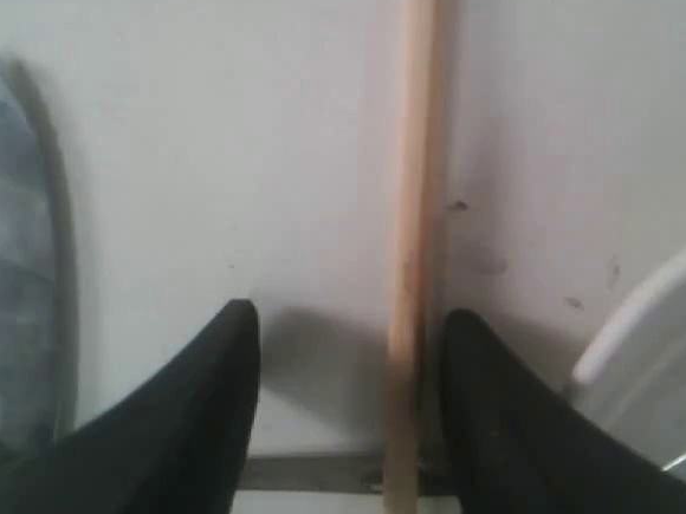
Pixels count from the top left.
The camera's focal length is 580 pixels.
1. What depth would a depth sensor at the camera report for the wooden chopstick at 412,202? Roughly is fine.
It's roughly 5 in from the lens.
2. Which of these two is further from the camera: the surface at 7,386, the surface at 515,506?
My answer is the surface at 7,386.
3. How far into the scene is the large white plate at 672,314, counting from the camera? Roughly is fine.
5 in or so.
4. What is the depth value of the steel knife at 15,262? Roughly is fine.
I'd say 5 in.
5. How far does the camera sit from the surface at 588,115? Roughly is fine.
Close to 5 in.
6. How far does the surface at 635,277 lie from the point of view of this shot? Roughly is fine.
It's roughly 5 in from the lens.
7. Give the depth of the surface at 415,305 relative to the camera. Roughly is fine.
5 in or so.
8. Find the depth of the surface at 173,253. Roughly is fine.
I'd estimate 5 in.
